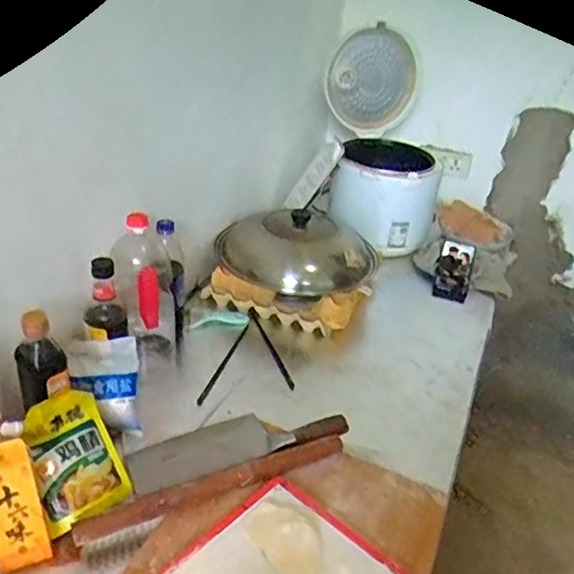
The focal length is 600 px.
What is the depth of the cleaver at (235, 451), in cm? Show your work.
Endpoints: (131, 477), (340, 414)
Physical span ~ 32.5 cm
Span in the image = sqrt((340 - 131)**2 + (477 - 414)**2) = 218 px
Distance from the camera = focal length * physical span / span in the image = 600 * 32.5 / 218 = 89.4 cm
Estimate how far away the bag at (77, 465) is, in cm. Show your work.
Endpoints: (45, 400), (94, 515)
Physical span ~ 16.2 cm
Span in the image = sqrt((94 - 45)**2 + (515 - 400)**2) = 125 px
Distance from the camera = focal length * physical span / span in the image = 600 * 16.2 / 125 = 77.8 cm
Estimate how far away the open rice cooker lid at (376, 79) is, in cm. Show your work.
Endpoints: (380, 21), (379, 136)
Physical span ~ 27.9 cm
Span in the image = sqrt((380 - 379)**2 + (136 - 21)**2) = 115 px
Distance from the camera = focal length * physical span / span in the image = 600 * 27.9 / 115 = 145.6 cm
